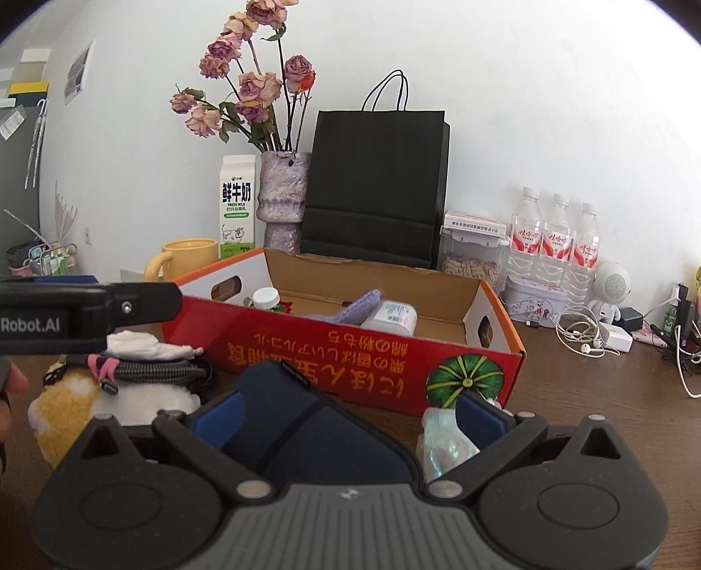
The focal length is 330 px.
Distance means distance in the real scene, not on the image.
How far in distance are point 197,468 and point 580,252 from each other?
2.107 feet

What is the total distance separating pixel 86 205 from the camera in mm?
1165

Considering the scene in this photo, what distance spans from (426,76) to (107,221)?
135.9 centimetres

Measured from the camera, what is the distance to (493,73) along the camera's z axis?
474mm

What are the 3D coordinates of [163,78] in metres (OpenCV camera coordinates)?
(-0.666, -0.846, 0.776)

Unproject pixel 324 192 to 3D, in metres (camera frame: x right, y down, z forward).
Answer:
(-0.050, -0.237, 0.589)

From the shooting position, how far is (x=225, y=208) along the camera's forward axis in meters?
0.603

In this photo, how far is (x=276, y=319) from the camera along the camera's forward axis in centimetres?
25.0

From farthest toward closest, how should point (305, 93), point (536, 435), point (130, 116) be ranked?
1. point (130, 116)
2. point (305, 93)
3. point (536, 435)

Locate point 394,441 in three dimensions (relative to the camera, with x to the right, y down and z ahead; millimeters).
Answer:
(21, 60, 149)

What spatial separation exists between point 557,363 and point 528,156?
0.409 meters

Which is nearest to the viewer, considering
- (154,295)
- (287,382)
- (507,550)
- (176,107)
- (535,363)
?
(507,550)

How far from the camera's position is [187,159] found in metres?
0.830

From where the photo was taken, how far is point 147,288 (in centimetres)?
12.5

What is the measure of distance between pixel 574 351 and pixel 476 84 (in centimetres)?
53.6

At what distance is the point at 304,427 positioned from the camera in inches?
6.52

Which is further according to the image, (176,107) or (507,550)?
(176,107)

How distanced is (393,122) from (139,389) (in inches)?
21.79

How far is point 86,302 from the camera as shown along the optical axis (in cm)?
8.8

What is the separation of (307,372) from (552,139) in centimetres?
62.0

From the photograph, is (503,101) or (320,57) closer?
(503,101)

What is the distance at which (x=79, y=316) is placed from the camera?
0.086m
